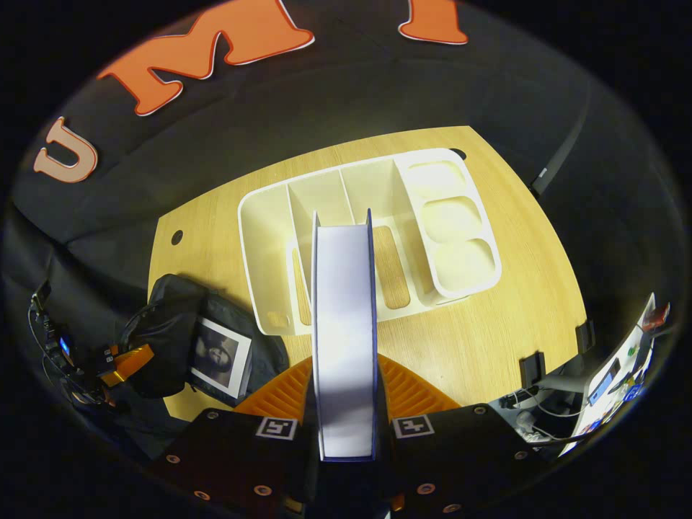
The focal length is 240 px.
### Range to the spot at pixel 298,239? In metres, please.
Maybe 0.307 m.

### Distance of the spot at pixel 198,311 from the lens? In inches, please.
Estimated at 15.0 in.

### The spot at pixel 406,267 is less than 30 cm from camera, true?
Nope.

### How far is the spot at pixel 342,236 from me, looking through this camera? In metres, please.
About 0.132 m from the camera.

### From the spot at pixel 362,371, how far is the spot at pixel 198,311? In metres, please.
It comes to 0.407 m.

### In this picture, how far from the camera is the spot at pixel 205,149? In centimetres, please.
The camera is 41.0 cm from the spot at pixel 205,149.

